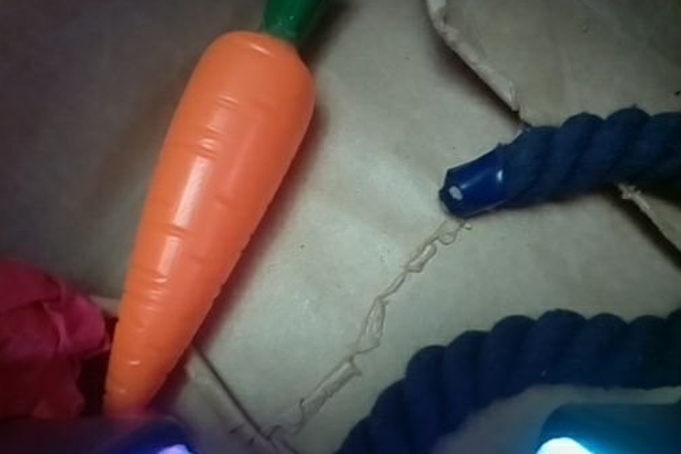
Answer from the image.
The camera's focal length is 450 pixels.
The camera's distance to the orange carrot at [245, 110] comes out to 10 cm.
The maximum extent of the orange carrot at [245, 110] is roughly 9 cm.
